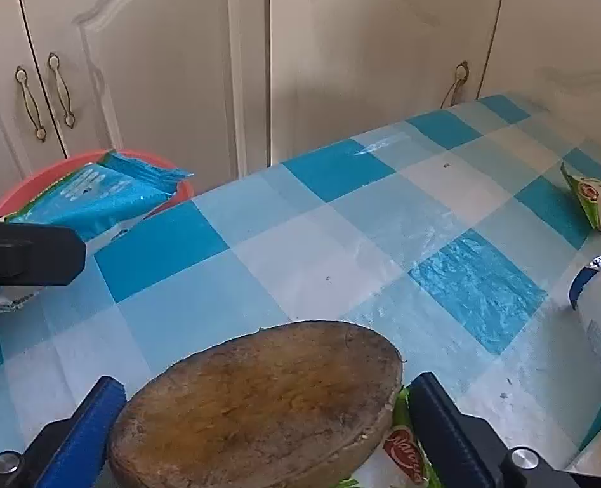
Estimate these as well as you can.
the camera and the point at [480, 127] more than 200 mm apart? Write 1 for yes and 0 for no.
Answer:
1
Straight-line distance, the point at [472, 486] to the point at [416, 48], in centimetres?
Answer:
approx. 51.1 cm
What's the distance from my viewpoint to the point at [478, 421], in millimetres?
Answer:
approx. 82 mm
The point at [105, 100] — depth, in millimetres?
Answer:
approx. 544 mm
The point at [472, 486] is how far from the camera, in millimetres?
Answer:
approx. 66 mm
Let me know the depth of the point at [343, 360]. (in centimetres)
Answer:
approx. 11.0 cm
